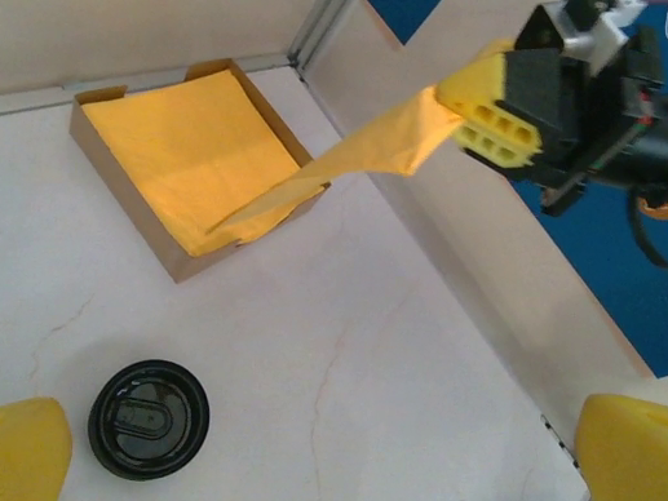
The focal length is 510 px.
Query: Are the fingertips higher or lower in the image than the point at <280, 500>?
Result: The fingertips are higher in the image.
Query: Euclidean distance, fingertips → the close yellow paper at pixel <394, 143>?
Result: My estimate: 192 mm.
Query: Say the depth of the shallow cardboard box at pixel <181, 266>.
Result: Somewhere near 491 mm.
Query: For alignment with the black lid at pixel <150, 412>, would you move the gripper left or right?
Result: Left, judging by the image.
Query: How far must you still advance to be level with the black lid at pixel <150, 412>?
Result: Still 238 mm.
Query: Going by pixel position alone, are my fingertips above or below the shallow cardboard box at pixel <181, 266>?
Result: The fingertips appear below the shallow cardboard box at pixel <181, 266> in the photo.
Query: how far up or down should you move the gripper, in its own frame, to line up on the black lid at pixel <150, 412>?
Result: Go 237 mm down.
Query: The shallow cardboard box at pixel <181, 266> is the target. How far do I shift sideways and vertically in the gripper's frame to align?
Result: Go 132 mm left and 169 mm down.
